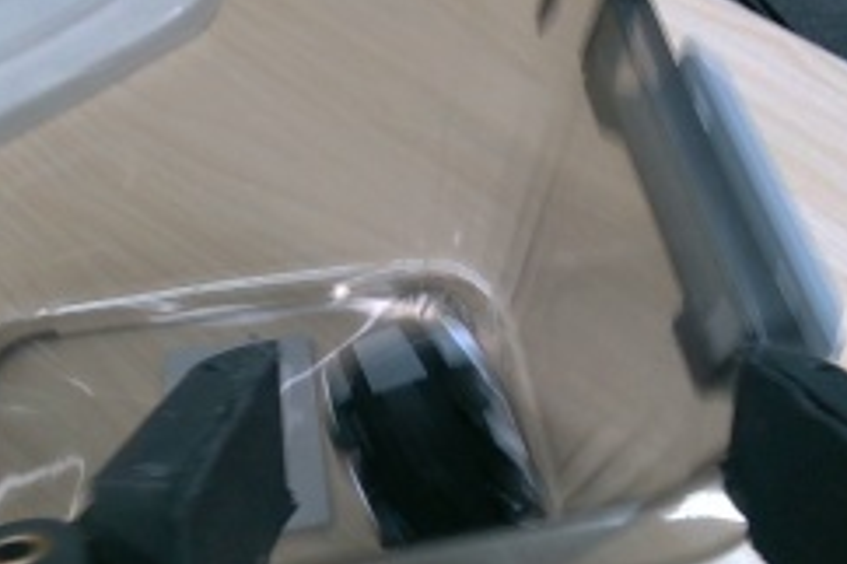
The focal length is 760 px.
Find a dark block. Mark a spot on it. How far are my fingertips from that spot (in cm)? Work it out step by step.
Where the fingertips would meet: at (503, 387), depth ≈ 11.2 cm
Dark block: at (428, 432), depth ≈ 25.6 cm
Ahead = object depth − fingertip depth = 25.6 − 11.2 = 14.4 cm
Right of the fingertips ≈ -1.4 cm
Down from the fingertips ≈ 2.4 cm
Straight-line distance = √(ahead² + right² + down²) = √(14.4² + (-1.4)² + 2.4²) = 14.7 cm
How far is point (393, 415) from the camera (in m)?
0.259
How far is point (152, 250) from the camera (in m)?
0.286
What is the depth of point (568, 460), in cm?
24.3
